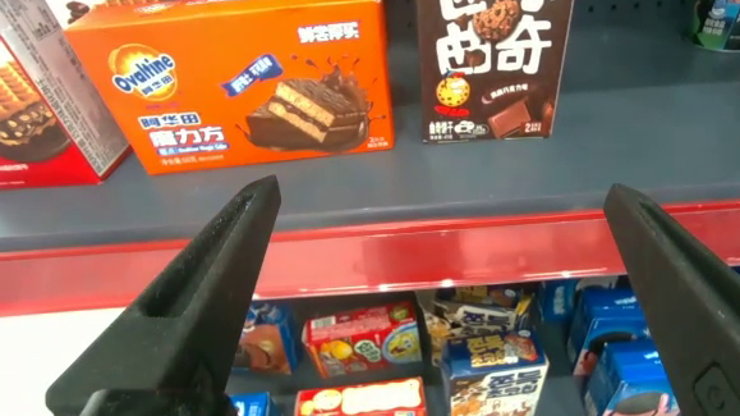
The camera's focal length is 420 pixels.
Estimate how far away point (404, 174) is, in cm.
25.6
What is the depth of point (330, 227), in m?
0.237
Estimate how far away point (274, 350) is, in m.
0.563
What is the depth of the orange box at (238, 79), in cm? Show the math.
Actual size ≈ 16.7 cm
Endpoints: (101, 93), (386, 65)
Apparent size = √((386 − 101)² + (93 − 65)²) = 286 px
Distance from the camera = focal length × actual size / apparent size = 420 × 16.7 / 286 = 24.5 cm
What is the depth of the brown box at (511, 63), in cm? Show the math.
Actual size ≈ 8.3 cm
Endpoints: (421, 63), (561, 63)
Apparent size = 561 − 421 = 140 px
Distance from the camera = focal length × actual size / apparent size = 420 × 8.3 / 140 = 24.9 cm
